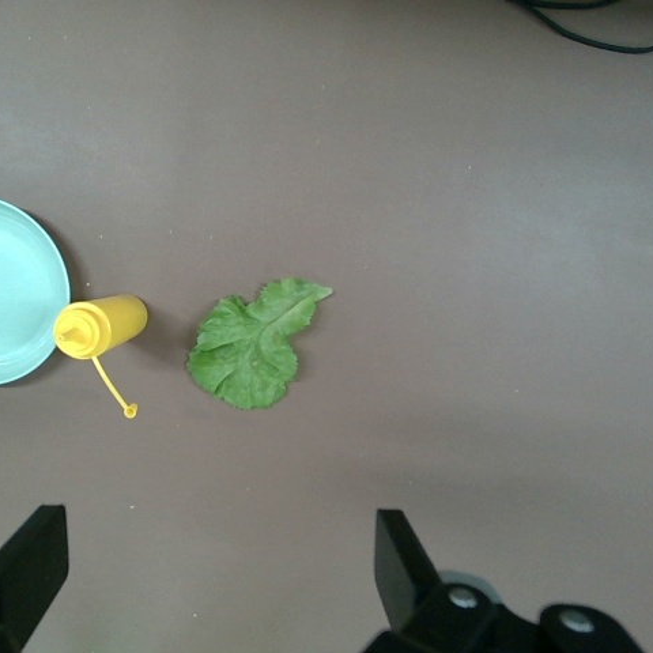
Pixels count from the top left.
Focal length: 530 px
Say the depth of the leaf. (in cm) 56.0
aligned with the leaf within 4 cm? Yep
